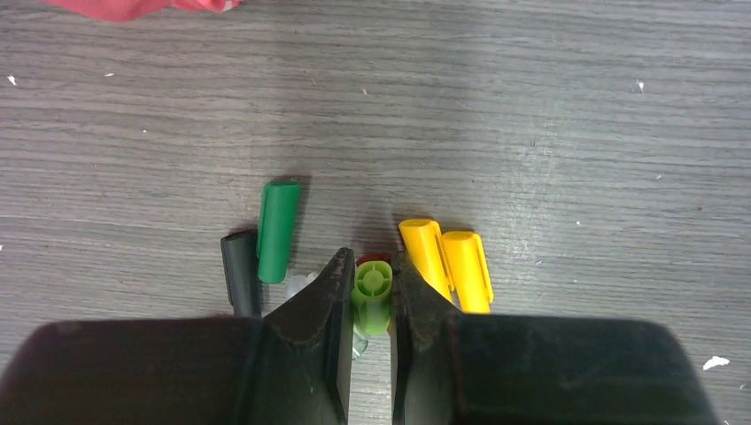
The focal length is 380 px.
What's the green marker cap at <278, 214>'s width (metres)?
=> 0.013 m
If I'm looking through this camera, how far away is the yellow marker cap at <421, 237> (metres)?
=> 0.142 m
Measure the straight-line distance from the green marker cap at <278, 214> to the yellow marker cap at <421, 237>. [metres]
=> 0.054 m
